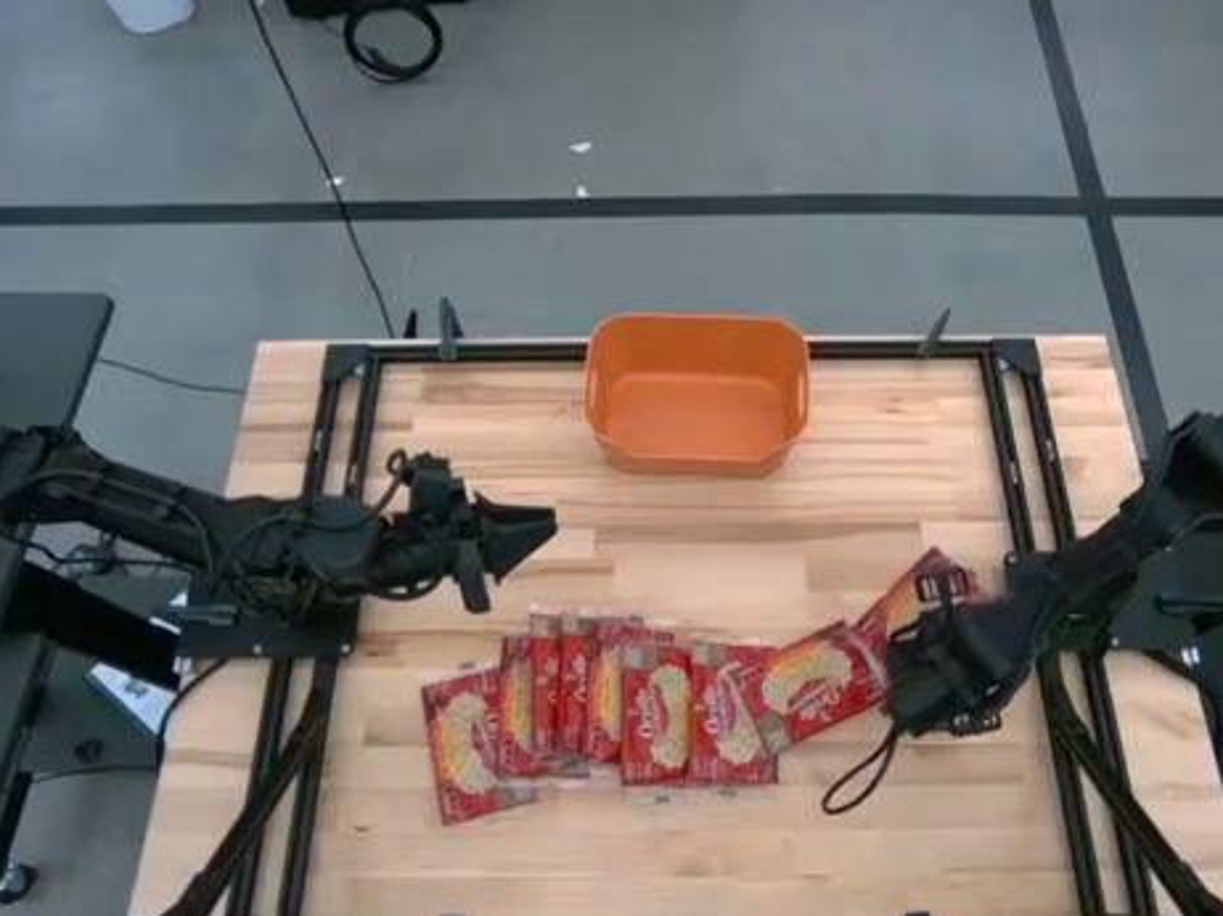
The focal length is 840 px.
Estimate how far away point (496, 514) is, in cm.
79.6
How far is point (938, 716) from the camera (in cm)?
81.3
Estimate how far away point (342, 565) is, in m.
0.667
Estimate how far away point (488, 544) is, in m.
0.730
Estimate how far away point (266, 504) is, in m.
0.738
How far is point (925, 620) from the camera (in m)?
0.958
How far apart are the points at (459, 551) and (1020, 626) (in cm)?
48.4
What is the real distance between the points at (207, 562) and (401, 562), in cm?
26.8
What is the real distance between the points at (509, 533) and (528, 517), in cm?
5.3
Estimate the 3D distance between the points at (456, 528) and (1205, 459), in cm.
64.8
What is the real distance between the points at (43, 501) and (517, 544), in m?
0.407
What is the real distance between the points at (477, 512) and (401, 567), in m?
0.092
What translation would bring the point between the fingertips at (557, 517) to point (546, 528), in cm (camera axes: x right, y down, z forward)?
-0.7, 0.9, -2.2
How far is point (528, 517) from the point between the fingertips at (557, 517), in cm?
3.0
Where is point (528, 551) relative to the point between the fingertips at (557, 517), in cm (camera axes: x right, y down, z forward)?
-2.3, 3.0, -2.7
